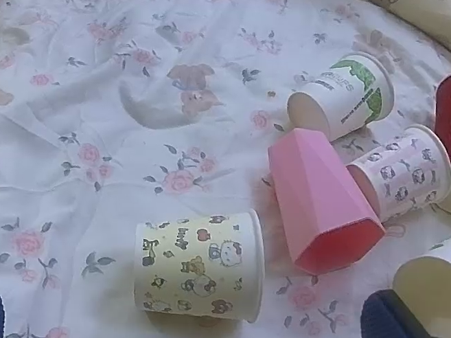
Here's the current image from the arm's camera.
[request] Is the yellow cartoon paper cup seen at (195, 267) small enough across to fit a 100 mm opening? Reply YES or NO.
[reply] YES
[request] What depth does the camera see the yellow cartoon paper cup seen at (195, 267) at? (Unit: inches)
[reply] 8.8 in
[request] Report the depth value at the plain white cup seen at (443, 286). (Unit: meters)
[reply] 0.234 m
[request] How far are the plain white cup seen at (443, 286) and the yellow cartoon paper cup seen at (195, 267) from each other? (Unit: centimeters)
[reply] 16.8 cm
